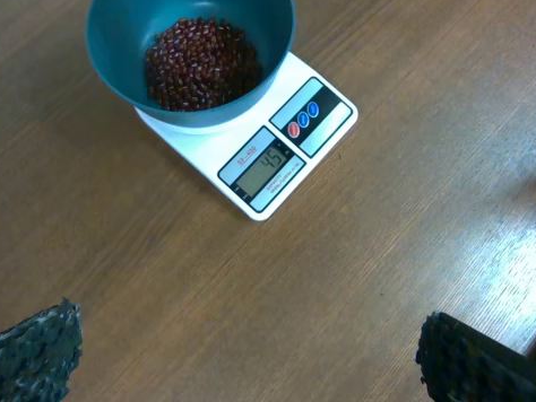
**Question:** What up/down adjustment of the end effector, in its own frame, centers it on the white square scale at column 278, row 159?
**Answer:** Go 5 cm down.

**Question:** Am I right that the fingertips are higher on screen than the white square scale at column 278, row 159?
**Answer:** No.

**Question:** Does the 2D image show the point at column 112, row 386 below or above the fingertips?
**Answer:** In the 2D image, the point at column 112, row 386 is below the fingertips.

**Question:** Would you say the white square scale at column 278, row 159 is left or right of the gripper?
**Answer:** Right, I think.

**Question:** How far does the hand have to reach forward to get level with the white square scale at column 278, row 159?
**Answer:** 26 cm forward.

